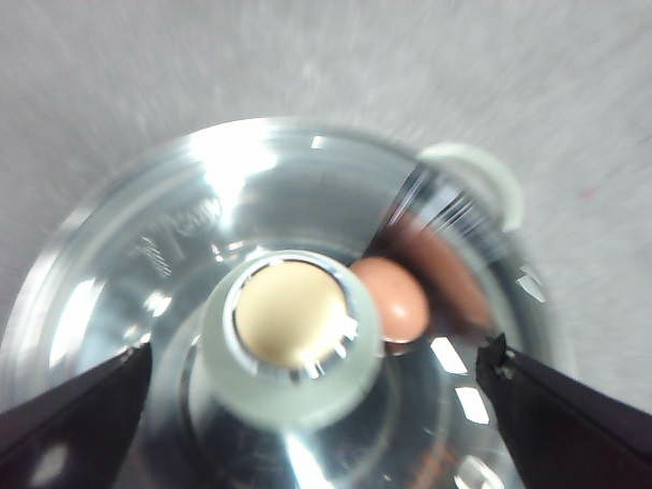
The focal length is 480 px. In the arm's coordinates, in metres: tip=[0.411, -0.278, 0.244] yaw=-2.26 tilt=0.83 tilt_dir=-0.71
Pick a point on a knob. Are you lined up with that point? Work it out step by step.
Knob: at (290, 320)
Spot straight below the gripper: (314, 395)
Offset right in the image ≈ -0.008 m
Offset up in the image ≈ 0.023 m
Image right, in the arm's axes = (cos(yaw), sin(yaw)) = (cos(-2.26), sin(-2.26)) = (-0.636, -0.772)
Image up, in the arm's axes = (-sin(yaw), cos(yaw)) = (0.772, -0.636)
Move = offset right * image right + offset up * image up = -0.008 * (-0.636, -0.772) + 0.023 * (0.772, -0.636) = (0.023, -0.008) m
Goal = tip + move = (0.411, -0.278) + (0.023, -0.008) = (0.434, -0.286) m
Length of the move = sqrt(0.023^2 + (-0.008)^2) = 0.024 m
Lined up (within 0.02 m)? 0.024 >= 0.02, so no
